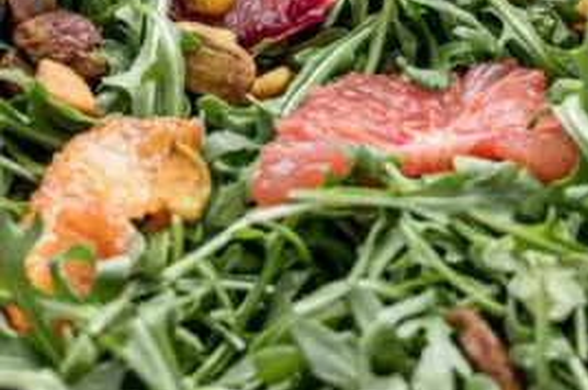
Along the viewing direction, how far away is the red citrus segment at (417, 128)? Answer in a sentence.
That's 45.9 centimeters.
